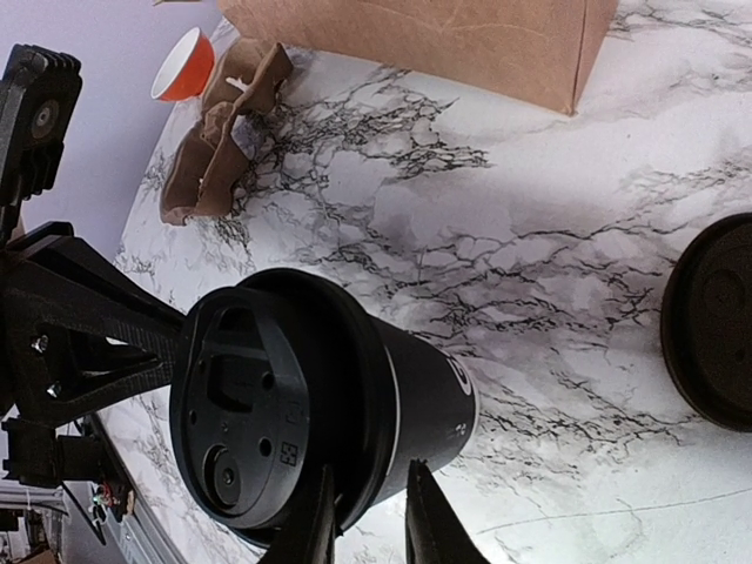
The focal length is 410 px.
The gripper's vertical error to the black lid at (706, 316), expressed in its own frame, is 2.5 cm up.
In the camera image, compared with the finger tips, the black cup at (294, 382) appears higher.
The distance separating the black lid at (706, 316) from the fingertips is 13.3 cm.
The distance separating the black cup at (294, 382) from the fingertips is 3.3 cm.
